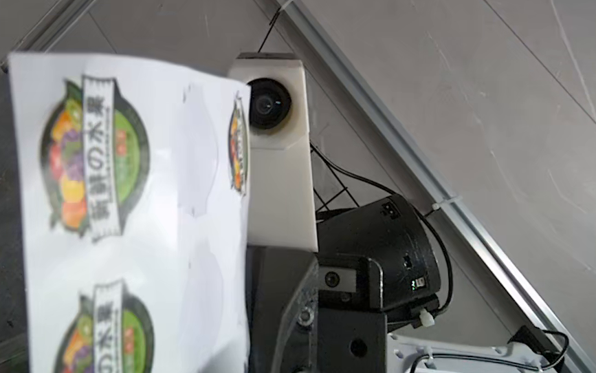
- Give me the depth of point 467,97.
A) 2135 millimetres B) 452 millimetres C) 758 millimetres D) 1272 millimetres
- C
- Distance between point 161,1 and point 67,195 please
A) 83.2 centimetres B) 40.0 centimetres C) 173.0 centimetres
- A
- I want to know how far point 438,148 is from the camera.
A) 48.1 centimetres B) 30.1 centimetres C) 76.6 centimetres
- C
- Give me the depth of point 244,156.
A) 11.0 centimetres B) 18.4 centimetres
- A
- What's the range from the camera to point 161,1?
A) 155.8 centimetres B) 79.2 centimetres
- B
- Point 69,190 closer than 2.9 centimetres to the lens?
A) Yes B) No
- B
